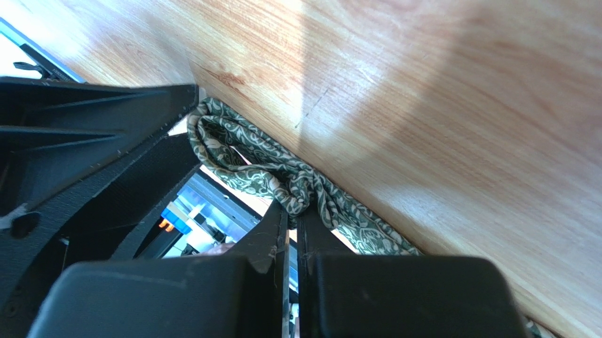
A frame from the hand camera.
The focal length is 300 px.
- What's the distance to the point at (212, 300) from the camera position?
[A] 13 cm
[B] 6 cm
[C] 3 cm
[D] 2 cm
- C
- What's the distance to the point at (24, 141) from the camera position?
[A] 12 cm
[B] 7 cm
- A
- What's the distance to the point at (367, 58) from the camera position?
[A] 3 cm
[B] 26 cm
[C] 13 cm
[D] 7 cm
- D
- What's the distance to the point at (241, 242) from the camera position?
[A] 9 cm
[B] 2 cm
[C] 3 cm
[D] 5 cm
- A
